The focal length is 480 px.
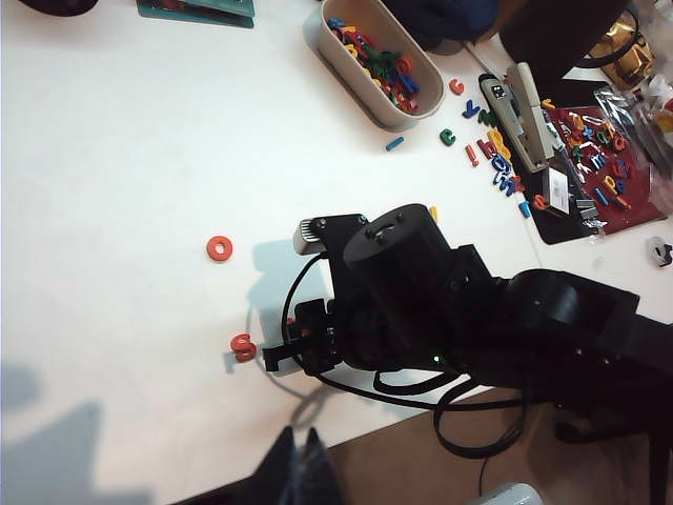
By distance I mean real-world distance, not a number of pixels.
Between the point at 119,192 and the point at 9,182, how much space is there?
0.273 ft

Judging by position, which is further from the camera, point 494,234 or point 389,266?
point 494,234

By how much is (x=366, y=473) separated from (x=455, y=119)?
0.863 meters

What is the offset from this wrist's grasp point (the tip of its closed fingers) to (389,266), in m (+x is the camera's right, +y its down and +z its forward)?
(0.034, -0.031, 0.177)

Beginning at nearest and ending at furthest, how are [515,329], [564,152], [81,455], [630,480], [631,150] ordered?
[515,329] → [81,455] → [564,152] → [631,150] → [630,480]

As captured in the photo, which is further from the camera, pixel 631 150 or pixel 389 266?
pixel 631 150

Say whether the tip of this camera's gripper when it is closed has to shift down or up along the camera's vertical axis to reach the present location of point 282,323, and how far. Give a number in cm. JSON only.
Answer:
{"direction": "down", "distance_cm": 2.5}

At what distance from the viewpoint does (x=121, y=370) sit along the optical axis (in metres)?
0.392

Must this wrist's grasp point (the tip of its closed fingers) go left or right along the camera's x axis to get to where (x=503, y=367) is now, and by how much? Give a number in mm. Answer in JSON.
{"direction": "right", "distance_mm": 94}

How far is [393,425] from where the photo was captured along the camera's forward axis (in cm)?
49.1

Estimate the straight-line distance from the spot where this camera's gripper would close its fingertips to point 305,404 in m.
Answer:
0.373

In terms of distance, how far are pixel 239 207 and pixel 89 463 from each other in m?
0.256

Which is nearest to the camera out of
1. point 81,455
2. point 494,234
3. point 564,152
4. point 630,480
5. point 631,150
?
point 81,455

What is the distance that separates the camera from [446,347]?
28.7cm

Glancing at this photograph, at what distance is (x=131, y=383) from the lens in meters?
0.393

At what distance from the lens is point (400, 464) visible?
119.8 centimetres

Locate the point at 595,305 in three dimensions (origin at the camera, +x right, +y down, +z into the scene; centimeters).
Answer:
(13.1, 2.7, 25.2)

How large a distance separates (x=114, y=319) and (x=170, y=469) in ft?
0.430

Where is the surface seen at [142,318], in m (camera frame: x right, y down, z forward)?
(-0.175, 0.055, 0.412)

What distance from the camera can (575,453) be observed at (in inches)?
57.83

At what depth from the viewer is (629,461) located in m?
1.563

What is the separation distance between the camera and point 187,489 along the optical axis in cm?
38.6

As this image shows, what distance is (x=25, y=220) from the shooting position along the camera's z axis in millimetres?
397

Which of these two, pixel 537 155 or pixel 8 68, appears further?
pixel 537 155

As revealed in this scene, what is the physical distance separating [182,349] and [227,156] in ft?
0.673

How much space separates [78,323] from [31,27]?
0.290m

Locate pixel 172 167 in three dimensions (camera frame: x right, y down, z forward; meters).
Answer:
(-0.169, -0.084, 0.470)
